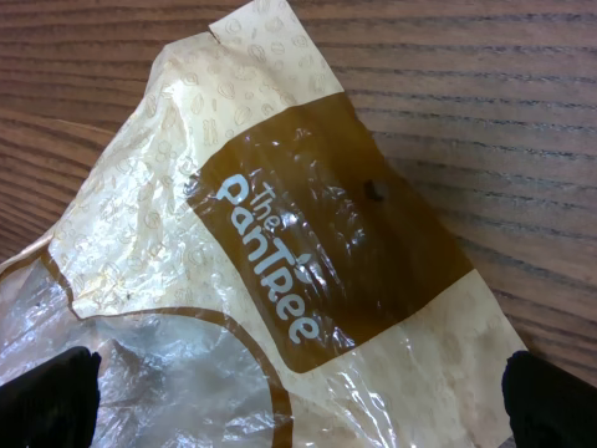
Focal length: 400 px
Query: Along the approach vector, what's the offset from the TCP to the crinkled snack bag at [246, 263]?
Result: Around 3.7 cm to go.
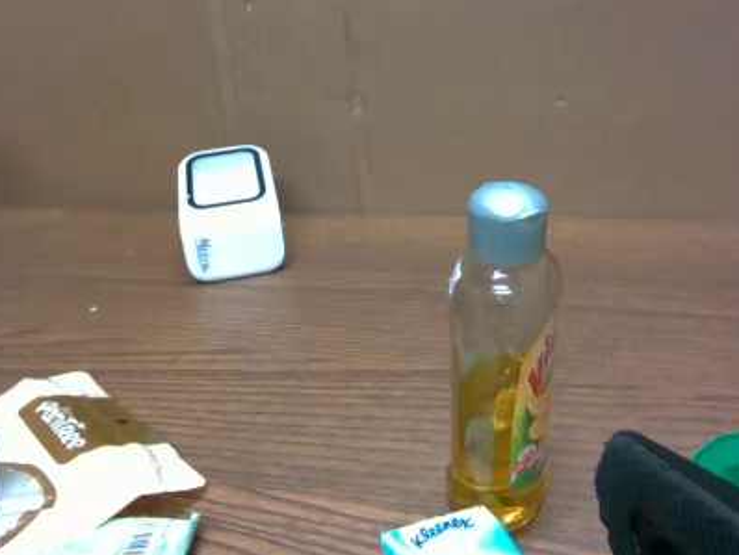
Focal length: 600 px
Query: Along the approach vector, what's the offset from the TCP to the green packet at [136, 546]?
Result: Around 12.1 cm to go.
